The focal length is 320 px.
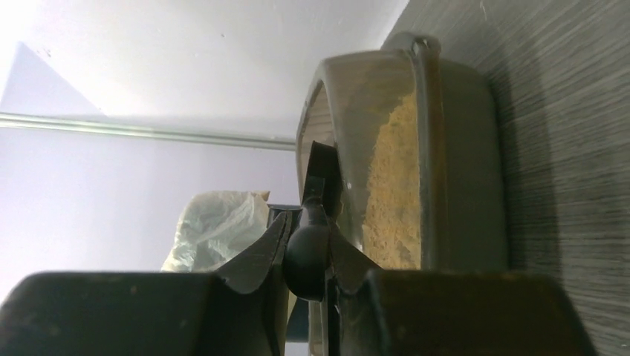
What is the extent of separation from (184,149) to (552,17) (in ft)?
3.029

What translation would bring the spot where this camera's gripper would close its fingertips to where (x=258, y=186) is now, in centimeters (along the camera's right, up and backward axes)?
(-15.2, 0.5, -81.0)

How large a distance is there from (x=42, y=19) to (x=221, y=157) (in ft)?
1.724

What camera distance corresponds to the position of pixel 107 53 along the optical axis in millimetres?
561

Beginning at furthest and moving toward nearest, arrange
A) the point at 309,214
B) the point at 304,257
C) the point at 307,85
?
the point at 307,85 > the point at 309,214 > the point at 304,257

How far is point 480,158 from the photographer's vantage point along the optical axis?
184 millimetres

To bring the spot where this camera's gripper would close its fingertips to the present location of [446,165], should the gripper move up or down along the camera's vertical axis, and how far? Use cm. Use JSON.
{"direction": "up", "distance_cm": 2.6}

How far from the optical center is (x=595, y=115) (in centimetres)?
14.3

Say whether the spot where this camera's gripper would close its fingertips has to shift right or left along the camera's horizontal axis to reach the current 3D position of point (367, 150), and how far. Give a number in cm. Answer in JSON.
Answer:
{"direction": "right", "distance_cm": 3.4}

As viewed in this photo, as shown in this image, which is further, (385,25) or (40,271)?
(40,271)

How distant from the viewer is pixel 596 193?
0.460 ft

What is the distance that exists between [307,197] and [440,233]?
77 mm

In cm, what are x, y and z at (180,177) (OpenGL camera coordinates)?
(-38.0, 1.3, -93.0)

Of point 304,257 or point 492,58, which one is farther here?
point 492,58

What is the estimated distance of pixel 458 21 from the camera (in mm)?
260

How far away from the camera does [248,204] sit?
46.1 cm

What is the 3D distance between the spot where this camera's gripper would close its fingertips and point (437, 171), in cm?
7.3

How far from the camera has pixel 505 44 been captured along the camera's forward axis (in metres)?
0.203

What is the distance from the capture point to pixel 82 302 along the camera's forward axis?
3.2 cm

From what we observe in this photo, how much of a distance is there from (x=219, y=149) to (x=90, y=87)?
1.162 feet

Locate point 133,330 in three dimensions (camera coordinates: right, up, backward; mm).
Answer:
(-17, -14, -31)

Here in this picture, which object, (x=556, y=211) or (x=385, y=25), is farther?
(x=385, y=25)

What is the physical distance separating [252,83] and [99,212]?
0.600 metres

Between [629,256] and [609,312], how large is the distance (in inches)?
1.00

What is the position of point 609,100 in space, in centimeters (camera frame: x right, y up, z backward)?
(12.9, 3.5, -13.8)

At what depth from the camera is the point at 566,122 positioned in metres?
0.157

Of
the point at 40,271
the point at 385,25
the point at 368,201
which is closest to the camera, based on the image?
the point at 368,201
